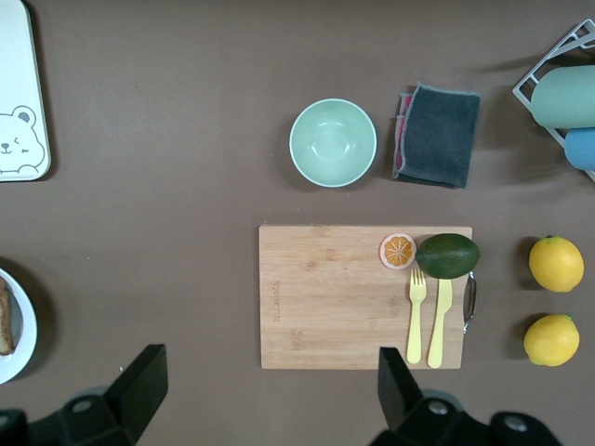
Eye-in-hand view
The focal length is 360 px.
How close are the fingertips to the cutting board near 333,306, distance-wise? My estimate: 42.4 cm.
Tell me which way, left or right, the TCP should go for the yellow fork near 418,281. From what I can see, right.
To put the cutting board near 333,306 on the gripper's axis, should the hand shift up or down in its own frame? You'd move down.
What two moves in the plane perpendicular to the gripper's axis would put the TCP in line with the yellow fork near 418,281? You'd move 20.0 cm right and 7.4 cm down.
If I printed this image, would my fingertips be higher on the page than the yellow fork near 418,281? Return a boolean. False.
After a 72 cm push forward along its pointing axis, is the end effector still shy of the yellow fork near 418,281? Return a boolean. false
